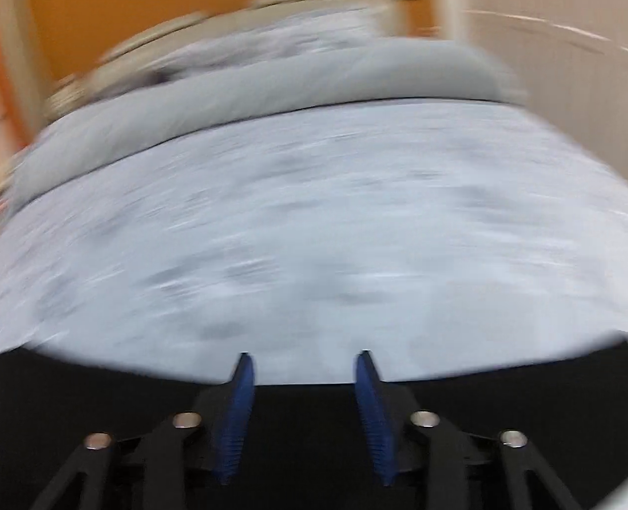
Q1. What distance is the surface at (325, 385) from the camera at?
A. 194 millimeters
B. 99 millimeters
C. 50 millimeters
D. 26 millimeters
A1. A

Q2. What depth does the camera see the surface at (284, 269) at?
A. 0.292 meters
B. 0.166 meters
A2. A

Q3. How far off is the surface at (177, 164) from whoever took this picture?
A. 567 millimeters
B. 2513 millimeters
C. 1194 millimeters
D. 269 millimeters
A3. A

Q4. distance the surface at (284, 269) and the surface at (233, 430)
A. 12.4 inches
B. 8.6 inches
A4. B

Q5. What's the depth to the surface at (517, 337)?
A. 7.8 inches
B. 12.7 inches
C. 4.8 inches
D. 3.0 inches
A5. A

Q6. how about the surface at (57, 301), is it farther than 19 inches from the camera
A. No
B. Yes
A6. A

